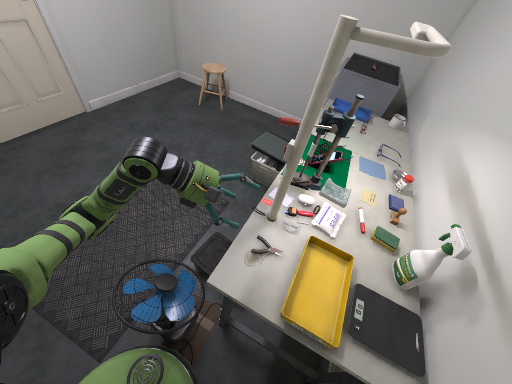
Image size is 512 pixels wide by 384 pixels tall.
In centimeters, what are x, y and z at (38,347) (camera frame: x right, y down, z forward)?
(-107.2, 76.6, 102.5)

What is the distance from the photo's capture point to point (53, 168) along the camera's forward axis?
5.710 feet

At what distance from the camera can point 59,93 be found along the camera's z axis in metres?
2.031

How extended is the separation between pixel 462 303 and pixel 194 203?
79.5 cm

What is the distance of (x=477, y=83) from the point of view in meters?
1.052

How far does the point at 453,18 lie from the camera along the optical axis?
1706 millimetres

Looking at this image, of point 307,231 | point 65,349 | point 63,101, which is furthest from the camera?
point 63,101

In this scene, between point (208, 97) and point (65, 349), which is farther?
point (208, 97)

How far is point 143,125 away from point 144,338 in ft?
6.737

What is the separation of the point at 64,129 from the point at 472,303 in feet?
10.031

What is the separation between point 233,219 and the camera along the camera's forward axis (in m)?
1.701

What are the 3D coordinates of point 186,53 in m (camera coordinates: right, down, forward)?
(-0.995, -1.983, 2.980)

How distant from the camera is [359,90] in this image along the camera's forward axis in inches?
66.50

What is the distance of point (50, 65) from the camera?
1.879 m

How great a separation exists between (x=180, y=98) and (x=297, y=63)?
158.8 centimetres

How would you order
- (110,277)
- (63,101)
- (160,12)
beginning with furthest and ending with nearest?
(160,12)
(63,101)
(110,277)

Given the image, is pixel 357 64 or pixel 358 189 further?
pixel 357 64

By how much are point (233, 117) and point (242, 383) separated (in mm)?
2595

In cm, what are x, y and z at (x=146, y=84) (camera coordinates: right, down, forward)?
(-147.9, -145.2, 281.1)

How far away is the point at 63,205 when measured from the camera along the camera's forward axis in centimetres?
153.8

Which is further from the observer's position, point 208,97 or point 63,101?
point 208,97

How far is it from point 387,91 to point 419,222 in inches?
45.36

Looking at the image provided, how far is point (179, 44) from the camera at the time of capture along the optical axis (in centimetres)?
294.2
